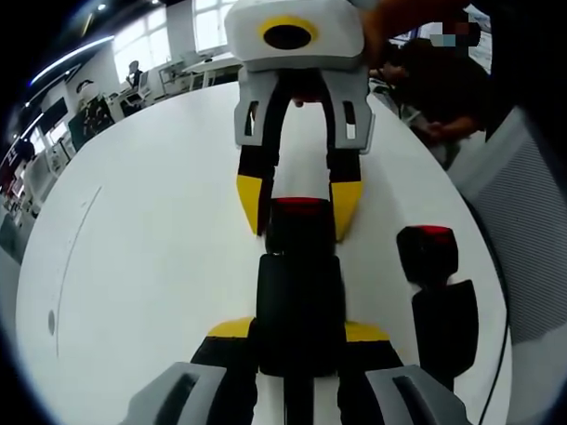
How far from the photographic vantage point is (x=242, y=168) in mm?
147

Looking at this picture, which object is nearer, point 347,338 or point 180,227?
point 347,338

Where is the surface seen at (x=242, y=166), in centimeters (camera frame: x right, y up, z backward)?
(-3.2, 3.5, -14.7)

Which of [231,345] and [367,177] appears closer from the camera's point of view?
[231,345]

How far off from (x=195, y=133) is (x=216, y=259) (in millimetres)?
241

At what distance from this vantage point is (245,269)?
0.146 m

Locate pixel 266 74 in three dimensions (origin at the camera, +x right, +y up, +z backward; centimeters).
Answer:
(-1.4, 10.4, -12.2)

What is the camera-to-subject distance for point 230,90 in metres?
0.436

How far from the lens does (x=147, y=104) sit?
2.708 m

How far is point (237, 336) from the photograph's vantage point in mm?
79

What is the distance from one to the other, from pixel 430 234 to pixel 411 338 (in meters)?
0.083

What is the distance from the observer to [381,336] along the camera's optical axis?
0.234ft

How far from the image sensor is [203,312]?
0.411 feet

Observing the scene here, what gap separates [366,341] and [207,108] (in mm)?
461

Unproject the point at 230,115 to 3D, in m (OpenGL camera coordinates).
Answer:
(-0.098, 0.178, -0.321)

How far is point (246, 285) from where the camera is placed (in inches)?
5.46

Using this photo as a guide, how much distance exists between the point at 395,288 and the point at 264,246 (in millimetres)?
112

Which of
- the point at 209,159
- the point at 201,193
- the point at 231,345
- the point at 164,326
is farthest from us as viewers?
the point at 209,159

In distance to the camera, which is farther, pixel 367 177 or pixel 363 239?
pixel 367 177

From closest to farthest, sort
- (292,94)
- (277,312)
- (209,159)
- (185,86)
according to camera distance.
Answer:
1. (277,312)
2. (292,94)
3. (209,159)
4. (185,86)

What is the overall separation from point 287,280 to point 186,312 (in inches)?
3.46

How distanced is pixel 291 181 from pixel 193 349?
0.584ft

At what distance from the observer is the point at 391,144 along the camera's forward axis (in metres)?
0.250
